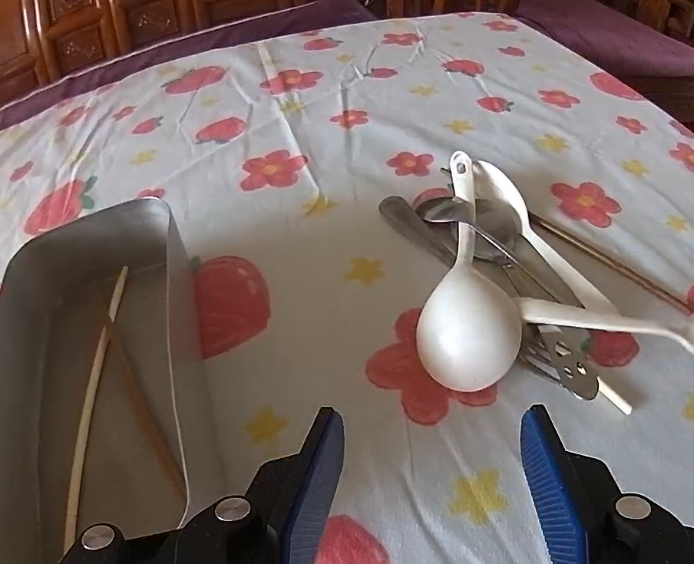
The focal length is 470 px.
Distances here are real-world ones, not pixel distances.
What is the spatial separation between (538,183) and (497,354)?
176mm

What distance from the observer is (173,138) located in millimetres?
426

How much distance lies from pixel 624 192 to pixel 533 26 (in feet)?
2.319

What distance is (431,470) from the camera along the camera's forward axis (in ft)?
0.646

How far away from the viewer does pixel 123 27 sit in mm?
1017

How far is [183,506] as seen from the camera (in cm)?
19.5

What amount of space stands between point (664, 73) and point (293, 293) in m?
1.027

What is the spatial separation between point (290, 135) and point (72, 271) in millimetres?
215

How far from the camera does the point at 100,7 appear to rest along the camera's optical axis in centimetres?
96.6

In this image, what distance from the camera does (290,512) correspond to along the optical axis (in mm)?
86

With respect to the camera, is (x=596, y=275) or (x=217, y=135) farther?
(x=217, y=135)

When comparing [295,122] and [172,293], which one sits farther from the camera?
[295,122]

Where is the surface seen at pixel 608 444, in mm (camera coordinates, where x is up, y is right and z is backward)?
(-79, 123, -192)

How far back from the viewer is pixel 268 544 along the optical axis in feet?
0.259

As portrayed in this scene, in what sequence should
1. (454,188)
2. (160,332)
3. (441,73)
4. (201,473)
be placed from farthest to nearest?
(441,73)
(454,188)
(160,332)
(201,473)

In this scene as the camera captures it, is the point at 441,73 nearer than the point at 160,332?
No

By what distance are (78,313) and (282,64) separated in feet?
1.260

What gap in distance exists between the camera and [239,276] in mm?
290

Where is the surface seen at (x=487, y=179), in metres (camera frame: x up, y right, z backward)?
(0.072, 0.096, -0.312)

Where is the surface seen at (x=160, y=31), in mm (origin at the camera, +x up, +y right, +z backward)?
(651, -519, -1056)

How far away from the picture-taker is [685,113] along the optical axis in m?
0.931

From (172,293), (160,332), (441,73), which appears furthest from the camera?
(441,73)

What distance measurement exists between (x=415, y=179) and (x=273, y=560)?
0.302 meters
